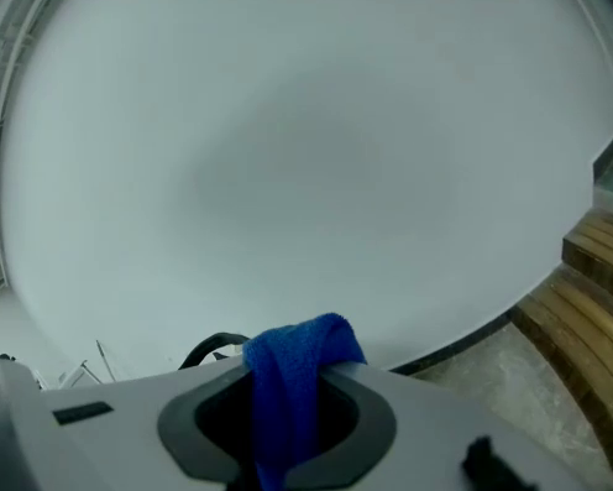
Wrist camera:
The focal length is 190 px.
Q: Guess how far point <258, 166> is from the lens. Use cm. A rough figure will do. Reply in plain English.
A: The camera is separated from point <258, 166> by 36 cm.
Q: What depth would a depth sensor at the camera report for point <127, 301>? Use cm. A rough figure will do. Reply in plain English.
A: By my estimate, point <127, 301> is 50 cm from the camera.
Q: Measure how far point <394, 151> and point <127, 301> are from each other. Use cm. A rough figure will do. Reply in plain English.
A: Measured in 3D, the distance from point <394, 151> to point <127, 301> is 96 cm.
